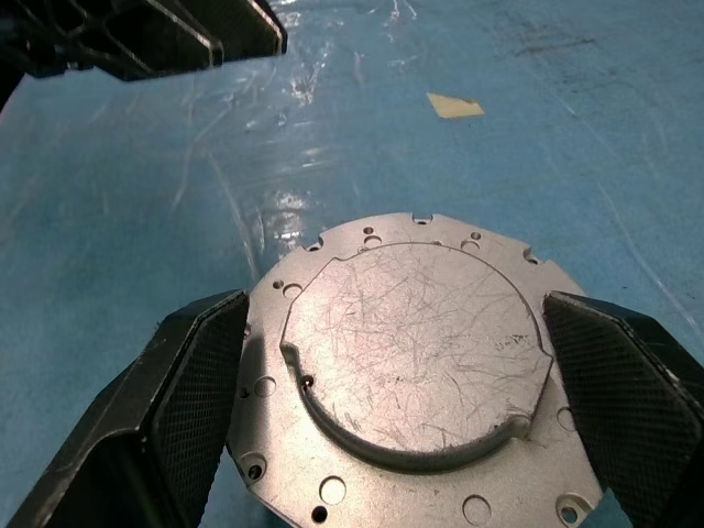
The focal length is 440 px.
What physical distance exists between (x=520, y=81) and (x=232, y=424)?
256mm

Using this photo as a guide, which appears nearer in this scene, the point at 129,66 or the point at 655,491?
the point at 655,491

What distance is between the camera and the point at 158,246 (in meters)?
0.189

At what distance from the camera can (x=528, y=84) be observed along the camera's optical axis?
0.841 ft

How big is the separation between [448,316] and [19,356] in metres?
0.159

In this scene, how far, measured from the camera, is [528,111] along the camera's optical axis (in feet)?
0.782

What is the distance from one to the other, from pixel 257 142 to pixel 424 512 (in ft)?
0.672

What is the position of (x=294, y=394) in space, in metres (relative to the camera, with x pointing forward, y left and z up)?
(0.090, 0.011, -0.027)

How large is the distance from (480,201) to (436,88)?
103 millimetres

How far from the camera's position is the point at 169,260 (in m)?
0.184

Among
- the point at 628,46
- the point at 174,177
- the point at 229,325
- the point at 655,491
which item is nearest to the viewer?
the point at 655,491

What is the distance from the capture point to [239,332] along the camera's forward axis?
93 millimetres

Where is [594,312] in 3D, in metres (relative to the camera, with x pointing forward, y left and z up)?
(0.081, -0.046, -0.009)

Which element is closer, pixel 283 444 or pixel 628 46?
pixel 283 444

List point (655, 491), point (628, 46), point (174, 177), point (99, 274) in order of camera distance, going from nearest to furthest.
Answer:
point (655, 491) → point (99, 274) → point (174, 177) → point (628, 46)

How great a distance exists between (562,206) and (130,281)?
18.7cm

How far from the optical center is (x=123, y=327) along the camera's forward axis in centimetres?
16.4

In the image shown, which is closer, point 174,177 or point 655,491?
point 655,491

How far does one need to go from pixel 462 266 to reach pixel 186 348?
63 mm

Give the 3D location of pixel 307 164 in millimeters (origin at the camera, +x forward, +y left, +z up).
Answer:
(220, 20, 51)

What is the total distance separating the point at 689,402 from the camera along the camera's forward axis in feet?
0.199

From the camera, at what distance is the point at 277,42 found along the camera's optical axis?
93mm

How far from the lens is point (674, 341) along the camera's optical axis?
7.2 cm
